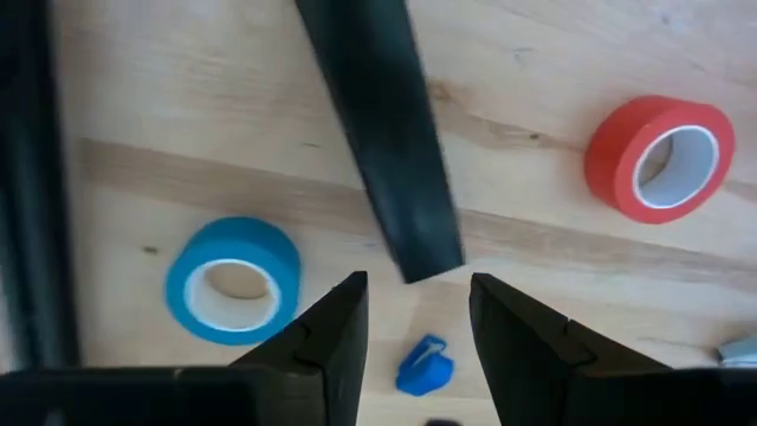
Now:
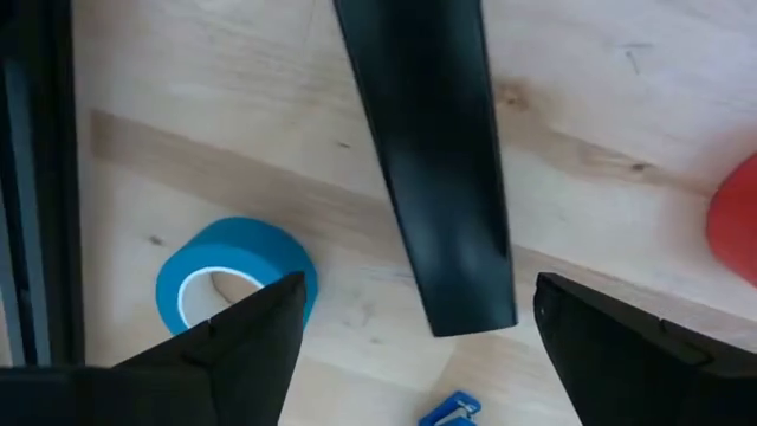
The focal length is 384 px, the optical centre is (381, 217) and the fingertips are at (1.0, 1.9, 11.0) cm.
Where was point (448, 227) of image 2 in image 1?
[407, 202]
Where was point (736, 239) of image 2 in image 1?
[603, 180]
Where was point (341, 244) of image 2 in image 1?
[317, 226]
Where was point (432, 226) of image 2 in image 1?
[396, 203]
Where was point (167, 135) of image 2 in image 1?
[153, 153]
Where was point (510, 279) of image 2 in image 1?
[456, 234]
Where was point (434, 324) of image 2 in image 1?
[405, 271]
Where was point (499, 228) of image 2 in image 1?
[445, 197]
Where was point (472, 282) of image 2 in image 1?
[427, 242]
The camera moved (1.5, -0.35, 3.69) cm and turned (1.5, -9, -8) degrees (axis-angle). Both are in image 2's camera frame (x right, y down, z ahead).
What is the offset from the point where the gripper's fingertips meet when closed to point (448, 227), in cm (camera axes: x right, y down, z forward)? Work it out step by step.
Same point in image 1: (407, 202)
Lens distortion: small
Without the rotation = (407, 202) rotated by (-1.5, 9, 8) degrees = (470, 220)
Parallax in x = 470 - 448 = 22 px
Pixels from centre = 470 - 381 = 89 px
Depth = (focal length · move right - pixels from centre · move ahead) / parallax = (384 · 1.5 - 89 · 3.69) / 22 = (576 - 328.41) / 22 = 247.59 / 22 = 11.3 cm
Right of the camera = (x - centre x) · depth / focal length = (448 - 381) · 11.3 / 384 = 2.0 cm
Down from the camera = (y - centre y) · depth / focal length = (227 - 217) · 11.3 / 384 = 0.3 cm
Offset = (right, down, depth) - fingertips = (2.0, 0.3, 11.3) - (1.0, 1.9, 11.0) = (1.0, -1.6, 0.3) cm
If I closed now, would that point be between the fingertips? maybe
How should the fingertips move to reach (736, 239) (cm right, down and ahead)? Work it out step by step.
Same point in image 1: (603, 180)
Lens distortion: small
Without the rotation = (603, 180) rotated by (-1.5, 9, 8) degrees = (695, 226)
Parallax in x = 695 - 736 = -41 px
Pixels from centre = 695 - 381 = 314 px
Depth = (focal length · move right - pixels from centre · move ahead) / parallax = (384 · 1.5 - 314 · 3.69) / (-41) = (576 - 1158.66) / (-41) = -582.66 / (-41) = 14.2 cm
Right of the camera ≈ 13.3 cm
Down from the camera ≈ 0.8 cm
Offset = (right, down, depth) - fingertips = (13.3, 0.8, 14.2) - (1.0, 1.9, 11.0) = (12.3, -1.1, 3.2) cm
If I closed now, would that point be between the fingertips? no
